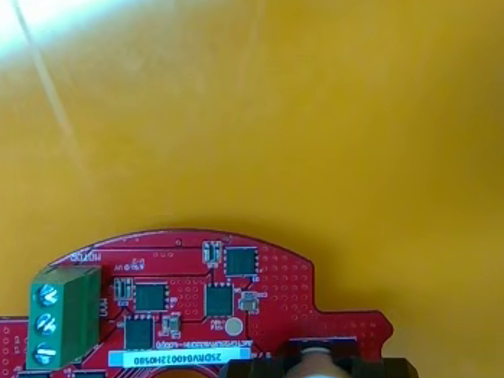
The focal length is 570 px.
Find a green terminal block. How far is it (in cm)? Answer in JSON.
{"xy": [64, 313], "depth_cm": 10.3}
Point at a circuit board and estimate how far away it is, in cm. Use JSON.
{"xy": [205, 303], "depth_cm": 12.0}
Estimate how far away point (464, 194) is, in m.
0.133
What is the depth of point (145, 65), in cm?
12.8
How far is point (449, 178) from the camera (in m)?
0.133
